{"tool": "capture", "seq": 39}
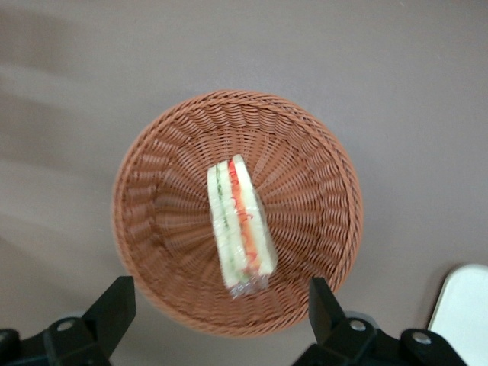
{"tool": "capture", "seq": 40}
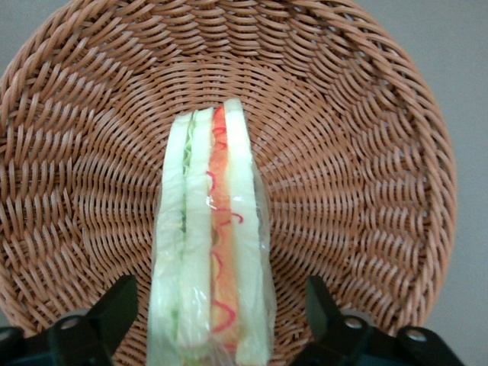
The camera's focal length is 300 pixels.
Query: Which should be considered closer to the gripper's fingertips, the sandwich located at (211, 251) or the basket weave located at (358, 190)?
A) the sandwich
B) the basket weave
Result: A
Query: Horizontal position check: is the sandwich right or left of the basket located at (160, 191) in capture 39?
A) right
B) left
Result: A
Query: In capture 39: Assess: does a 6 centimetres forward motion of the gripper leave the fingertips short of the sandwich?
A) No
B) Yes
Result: B
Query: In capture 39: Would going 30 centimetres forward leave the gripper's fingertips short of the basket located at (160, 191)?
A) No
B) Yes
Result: A
